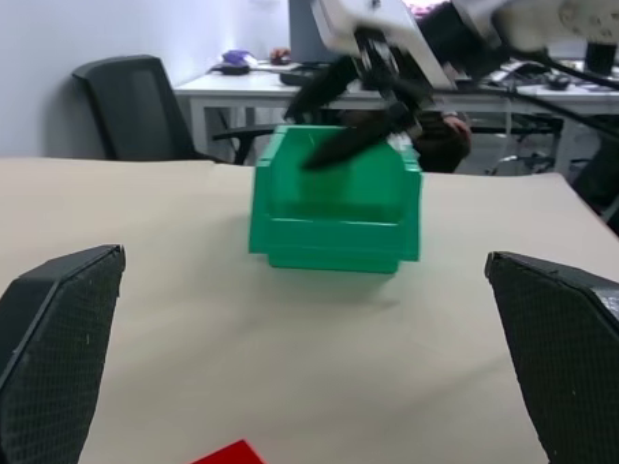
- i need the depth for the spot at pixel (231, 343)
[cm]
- around 33.3 cm
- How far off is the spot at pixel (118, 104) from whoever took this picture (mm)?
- around 989 mm
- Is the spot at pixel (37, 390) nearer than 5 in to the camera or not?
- yes
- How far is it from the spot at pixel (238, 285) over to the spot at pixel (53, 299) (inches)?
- around 13.2 in
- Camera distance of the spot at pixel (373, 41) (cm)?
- around 31.6 cm
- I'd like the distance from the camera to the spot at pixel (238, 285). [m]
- around 0.403 m
